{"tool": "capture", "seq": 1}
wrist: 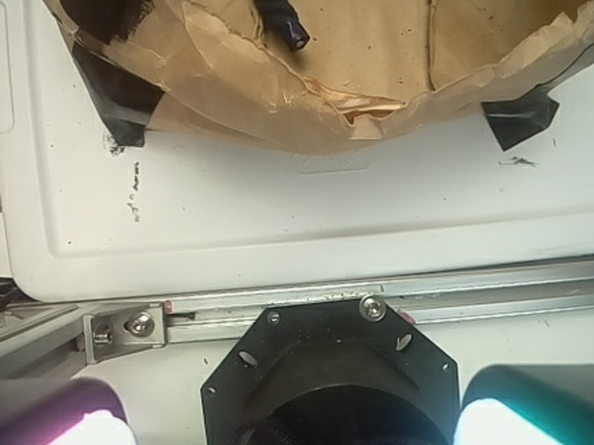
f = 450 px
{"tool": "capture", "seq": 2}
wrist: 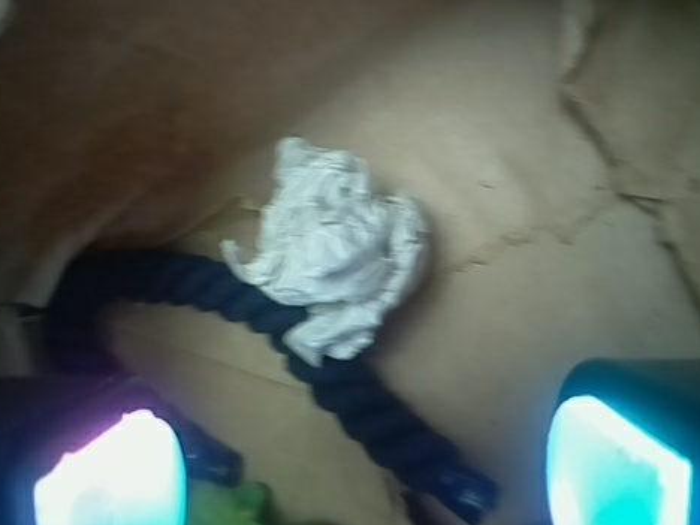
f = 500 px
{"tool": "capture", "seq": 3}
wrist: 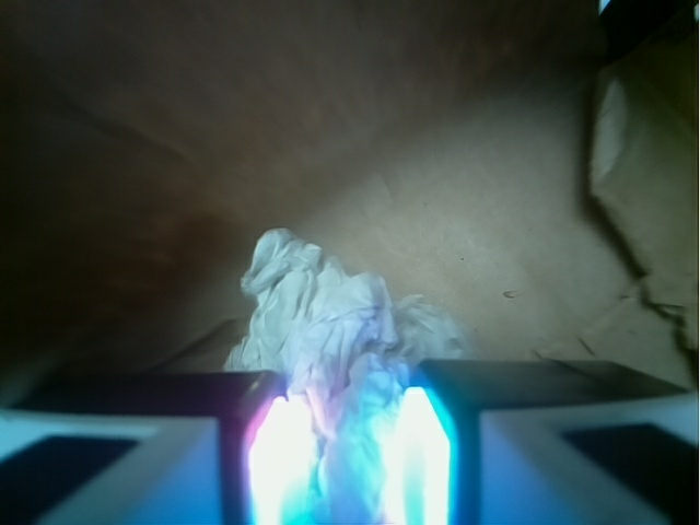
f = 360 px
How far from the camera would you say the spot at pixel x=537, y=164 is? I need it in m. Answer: 0.156
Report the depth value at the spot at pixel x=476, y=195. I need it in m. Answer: 0.155
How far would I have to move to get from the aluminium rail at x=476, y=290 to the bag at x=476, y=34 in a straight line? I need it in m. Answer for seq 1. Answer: 0.163
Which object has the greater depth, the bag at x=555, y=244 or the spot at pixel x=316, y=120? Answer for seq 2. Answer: spot at pixel x=316, y=120
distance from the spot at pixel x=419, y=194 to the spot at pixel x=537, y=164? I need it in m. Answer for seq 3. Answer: 0.055
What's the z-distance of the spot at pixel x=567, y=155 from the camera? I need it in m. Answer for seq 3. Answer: 0.156
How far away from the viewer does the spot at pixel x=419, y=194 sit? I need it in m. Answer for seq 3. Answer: 0.155
